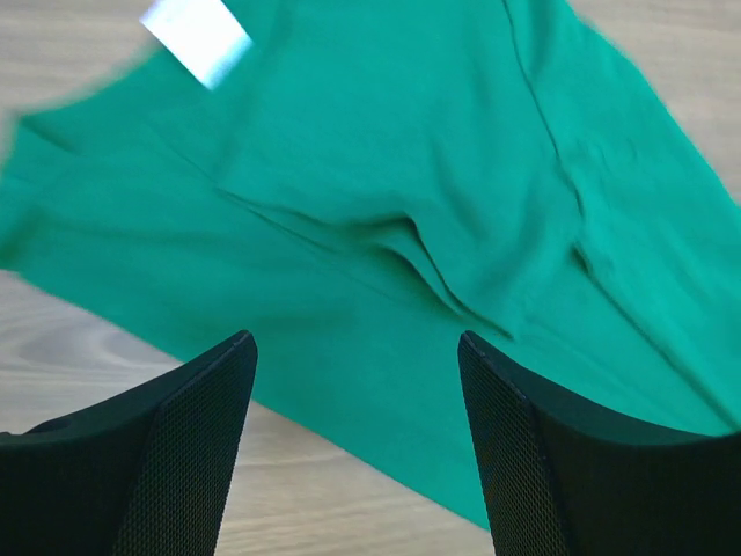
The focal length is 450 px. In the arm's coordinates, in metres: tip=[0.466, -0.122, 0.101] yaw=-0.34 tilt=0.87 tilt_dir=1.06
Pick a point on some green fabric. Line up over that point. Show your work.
Green fabric: at (410, 173)
Going straight down, the gripper lands at: (329, 317)
Gap right in the picture ≈ 0.040 m
Gap up in the picture ≈ 0.072 m
Picture right, in the arm's axes = (cos(yaw), sin(yaw)) = (cos(-0.34), sin(-0.34)) = (0.943, -0.333)
Picture up, in the arm's axes = (-sin(yaw), cos(yaw)) = (0.333, 0.943)
Move = gap right * picture right + gap up * picture up = 0.040 * (0.943, -0.333) + 0.072 * (0.333, 0.943) = (0.062, 0.055) m
New position = tip + move = (0.466, -0.122) + (0.062, 0.055) = (0.528, -0.067) m
Length of the move = sqrt(0.062^2 + 0.055^2) = 0.083 m
Lined up already (within 0.02 m)? 0.083 >= 0.02, so no
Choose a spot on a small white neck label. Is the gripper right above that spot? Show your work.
Small white neck label: at (202, 34)
Going straight down, the gripper lands at: (329, 317)
Gap right in the picture ≈ -0.058 m
Gap up in the picture ≈ 0.130 m
Picture right, in the arm's axes = (cos(yaw), sin(yaw)) = (cos(-0.34), sin(-0.34)) = (0.943, -0.333)
Picture up, in the arm's axes = (-sin(yaw), cos(yaw)) = (0.333, 0.943)
Move = gap right * picture right + gap up * picture up = -0.058 * (0.943, -0.333) + 0.130 * (0.333, 0.943) = (-0.011, 0.142) m
New position = tip + move = (0.466, -0.122) + (-0.011, 0.142) = (0.455, 0.020) m
Length of the move = sqrt((-0.011)^2 + 0.142^2) = 0.142 m
Lined up (within 0.02 m)? 0.142 >= 0.02, so no
